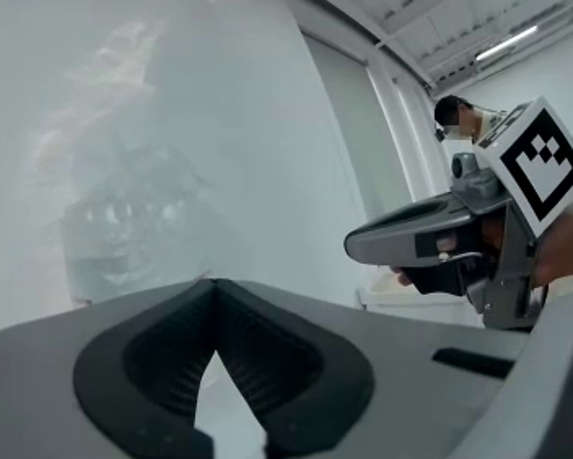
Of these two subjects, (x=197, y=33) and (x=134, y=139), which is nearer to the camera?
(x=134, y=139)

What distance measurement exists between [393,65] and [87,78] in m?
3.390

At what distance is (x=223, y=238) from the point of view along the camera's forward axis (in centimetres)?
68.2

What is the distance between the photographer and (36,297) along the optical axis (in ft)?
1.150

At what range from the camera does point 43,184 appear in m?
0.356

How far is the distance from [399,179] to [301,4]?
156.1 centimetres

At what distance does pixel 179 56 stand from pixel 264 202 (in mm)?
570

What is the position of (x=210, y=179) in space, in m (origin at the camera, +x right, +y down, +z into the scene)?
(-0.211, -0.137, 0.664)

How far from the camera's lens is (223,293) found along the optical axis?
0.336ft

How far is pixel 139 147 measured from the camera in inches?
20.31

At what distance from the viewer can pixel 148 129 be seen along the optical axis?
534 millimetres

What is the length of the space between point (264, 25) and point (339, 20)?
3.777ft

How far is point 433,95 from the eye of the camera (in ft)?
12.937

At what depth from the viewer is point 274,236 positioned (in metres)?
0.816

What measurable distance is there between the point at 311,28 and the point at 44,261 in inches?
82.69

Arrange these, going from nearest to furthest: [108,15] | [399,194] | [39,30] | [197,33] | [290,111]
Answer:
[39,30] < [108,15] < [197,33] < [290,111] < [399,194]

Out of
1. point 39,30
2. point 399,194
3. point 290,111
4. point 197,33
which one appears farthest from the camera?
point 399,194

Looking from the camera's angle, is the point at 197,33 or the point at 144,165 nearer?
the point at 144,165

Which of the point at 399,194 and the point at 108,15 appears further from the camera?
the point at 399,194

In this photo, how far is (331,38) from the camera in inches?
67.05

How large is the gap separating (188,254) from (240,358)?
0.308 m

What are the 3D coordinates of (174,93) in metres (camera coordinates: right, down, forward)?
(-0.318, -0.397, 0.593)

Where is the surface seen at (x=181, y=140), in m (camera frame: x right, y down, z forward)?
(-0.286, -0.241, 0.603)
